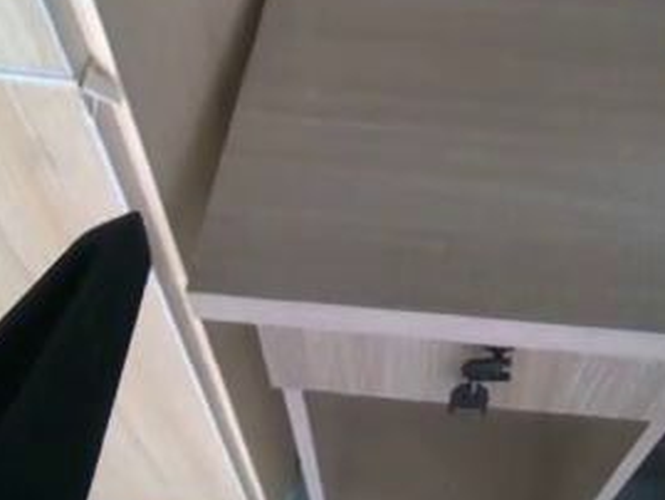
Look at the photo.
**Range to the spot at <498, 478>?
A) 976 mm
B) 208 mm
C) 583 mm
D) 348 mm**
A

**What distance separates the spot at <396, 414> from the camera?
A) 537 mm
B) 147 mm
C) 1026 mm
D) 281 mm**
C

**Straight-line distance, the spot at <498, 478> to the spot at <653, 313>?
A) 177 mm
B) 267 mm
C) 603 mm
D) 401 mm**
C

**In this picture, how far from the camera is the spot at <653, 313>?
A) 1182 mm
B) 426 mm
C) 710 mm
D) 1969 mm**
B

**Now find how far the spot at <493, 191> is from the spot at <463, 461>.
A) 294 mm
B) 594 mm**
B

